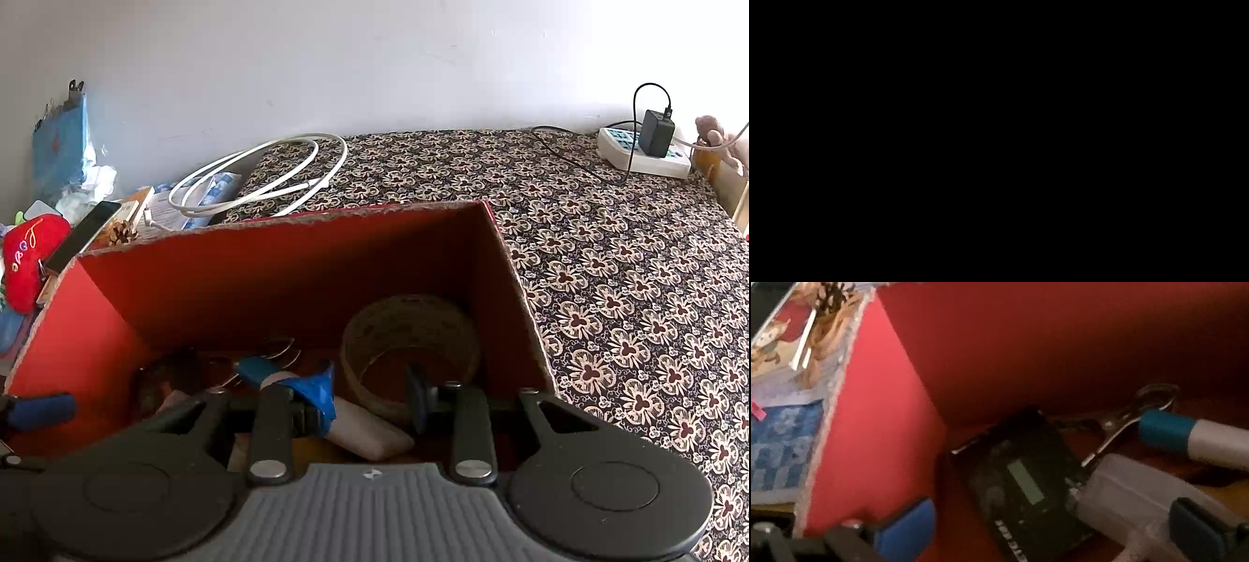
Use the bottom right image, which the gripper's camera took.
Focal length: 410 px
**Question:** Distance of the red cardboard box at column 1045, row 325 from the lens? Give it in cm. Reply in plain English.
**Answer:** The red cardboard box at column 1045, row 325 is at a depth of 20.7 centimetres.

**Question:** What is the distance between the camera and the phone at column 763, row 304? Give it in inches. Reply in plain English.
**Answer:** The distance from the camera to the phone at column 763, row 304 is 14.6 inches.

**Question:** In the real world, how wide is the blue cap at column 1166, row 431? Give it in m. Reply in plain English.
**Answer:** The true width of the blue cap at column 1166, row 431 is 0.028 metres.

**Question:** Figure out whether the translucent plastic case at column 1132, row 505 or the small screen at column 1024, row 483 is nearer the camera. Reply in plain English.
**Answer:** Of the small screen at column 1024, row 483 and the translucent plastic case at column 1132, row 505, the lower depth value goes to the translucent plastic case.

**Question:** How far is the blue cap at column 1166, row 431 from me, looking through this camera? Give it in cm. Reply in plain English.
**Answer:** The estimated depth of the blue cap at column 1166, row 431 from the camera is 21.2 centimetres.

